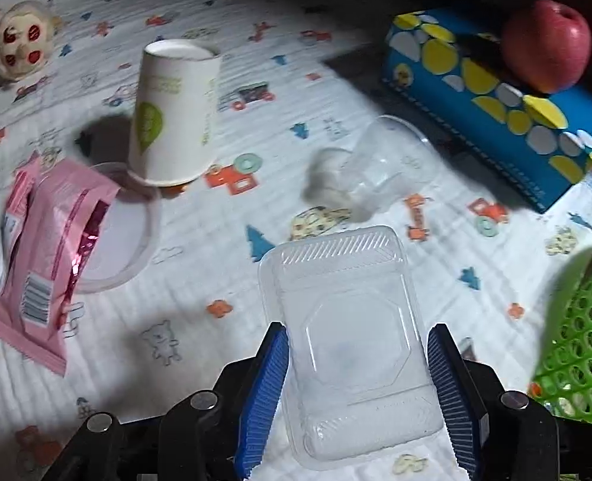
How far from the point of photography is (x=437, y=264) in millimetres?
248

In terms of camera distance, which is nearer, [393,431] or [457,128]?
[393,431]

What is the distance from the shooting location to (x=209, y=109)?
226mm

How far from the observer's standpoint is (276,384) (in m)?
0.106

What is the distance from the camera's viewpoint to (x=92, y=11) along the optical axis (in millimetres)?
388

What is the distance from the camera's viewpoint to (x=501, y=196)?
28.8cm

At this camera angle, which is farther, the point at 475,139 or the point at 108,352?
the point at 475,139

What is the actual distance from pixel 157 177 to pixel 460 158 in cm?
26.1

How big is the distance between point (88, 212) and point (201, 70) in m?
0.108

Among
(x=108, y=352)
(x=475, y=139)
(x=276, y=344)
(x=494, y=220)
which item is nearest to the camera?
(x=276, y=344)

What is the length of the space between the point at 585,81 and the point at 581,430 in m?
0.412

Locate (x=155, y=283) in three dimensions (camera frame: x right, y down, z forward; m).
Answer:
(-0.091, 0.027, 0.222)

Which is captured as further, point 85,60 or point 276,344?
point 85,60

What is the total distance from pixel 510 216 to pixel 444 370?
24.0 centimetres

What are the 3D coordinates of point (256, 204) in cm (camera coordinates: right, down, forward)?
(-2.9, -2.6, 26.0)

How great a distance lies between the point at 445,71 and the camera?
10.94 inches

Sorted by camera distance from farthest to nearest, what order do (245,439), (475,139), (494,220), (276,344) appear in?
(475,139) → (494,220) → (276,344) → (245,439)

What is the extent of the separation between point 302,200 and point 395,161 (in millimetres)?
83

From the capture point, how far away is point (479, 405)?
6.8 centimetres

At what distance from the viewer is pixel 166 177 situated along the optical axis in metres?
0.230

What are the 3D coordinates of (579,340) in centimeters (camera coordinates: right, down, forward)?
(21.7, 8.0, 21.3)

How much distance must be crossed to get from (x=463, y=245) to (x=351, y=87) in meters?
0.196

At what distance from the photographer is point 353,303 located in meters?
0.144
